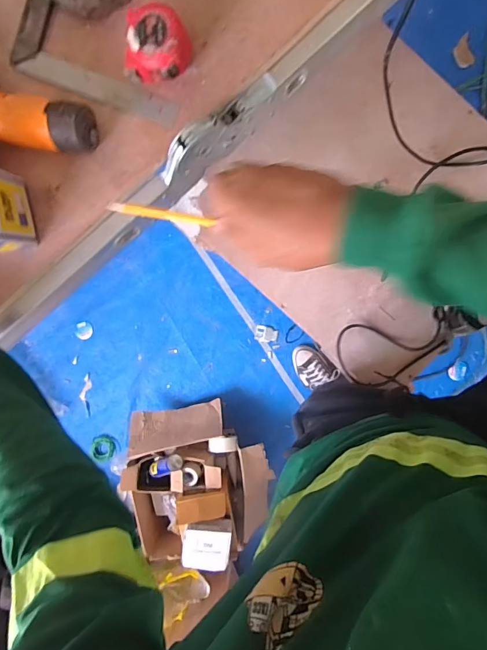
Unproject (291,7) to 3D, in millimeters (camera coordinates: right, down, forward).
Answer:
(53, -342, 443)

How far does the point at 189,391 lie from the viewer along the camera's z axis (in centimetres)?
148.4

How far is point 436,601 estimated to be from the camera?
219 millimetres

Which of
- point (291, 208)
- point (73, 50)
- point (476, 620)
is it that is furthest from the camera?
point (73, 50)

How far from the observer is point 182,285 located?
4.757 feet

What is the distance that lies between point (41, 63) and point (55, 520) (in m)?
0.492

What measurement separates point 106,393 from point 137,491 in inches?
15.15

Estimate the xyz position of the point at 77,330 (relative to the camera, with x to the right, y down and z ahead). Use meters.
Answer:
(-0.605, 0.022, 1.481)

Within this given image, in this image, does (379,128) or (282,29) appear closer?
(282,29)

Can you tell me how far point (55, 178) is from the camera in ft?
1.612

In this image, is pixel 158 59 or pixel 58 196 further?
pixel 58 196

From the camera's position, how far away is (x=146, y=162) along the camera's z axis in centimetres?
47.7

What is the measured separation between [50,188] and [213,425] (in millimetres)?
1007

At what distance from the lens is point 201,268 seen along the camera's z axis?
1.430 meters

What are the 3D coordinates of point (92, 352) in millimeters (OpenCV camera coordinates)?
(-555, 104, 1493)

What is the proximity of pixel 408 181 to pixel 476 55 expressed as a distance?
868mm

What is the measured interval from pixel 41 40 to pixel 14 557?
54.5 centimetres

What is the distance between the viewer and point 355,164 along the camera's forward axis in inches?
31.24

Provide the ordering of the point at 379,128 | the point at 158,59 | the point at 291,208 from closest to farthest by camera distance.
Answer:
the point at 291,208
the point at 158,59
the point at 379,128

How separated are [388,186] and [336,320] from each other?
28.0 centimetres

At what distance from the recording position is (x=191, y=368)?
1482mm

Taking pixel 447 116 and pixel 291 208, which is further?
pixel 447 116

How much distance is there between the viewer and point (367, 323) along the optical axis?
81.4cm
